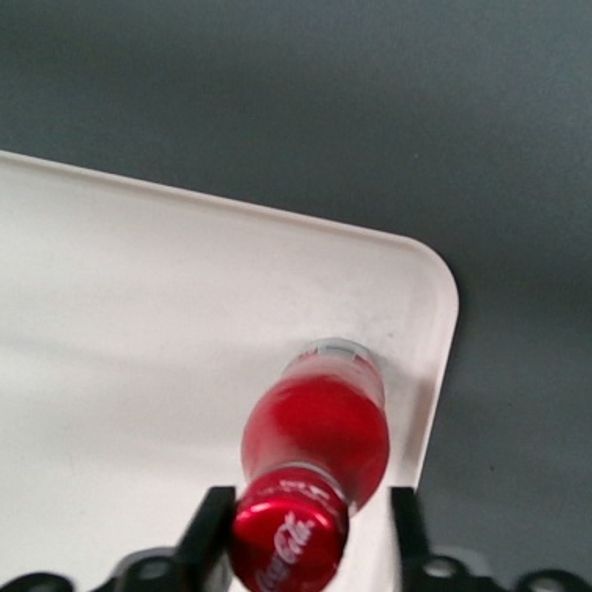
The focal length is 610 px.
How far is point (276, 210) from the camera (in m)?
0.31
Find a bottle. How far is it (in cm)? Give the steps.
Location: (315, 445)
Endpoints: (244, 438), (367, 498)
Apparent span = sqrt((367 - 244)**2 + (498 - 438)**2) = 137 px
Physical span ~ 4.4 cm
Depth = focal length * physical span / apparent span = 610 * 4.4 / 137 = 19.6 cm
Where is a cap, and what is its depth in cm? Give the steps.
Location: (292, 516)
Endpoints: (233, 521), (343, 545)
Apparent span = sqrt((343 - 233)**2 + (545 - 521)**2) = 113 px
Physical span ~ 2.5 cm
Depth = focal length * physical span / apparent span = 610 * 2.5 / 113 = 13.5 cm
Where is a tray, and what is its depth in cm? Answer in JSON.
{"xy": [61, 335], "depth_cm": 32.1}
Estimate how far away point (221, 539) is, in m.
0.13
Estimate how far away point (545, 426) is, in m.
0.32
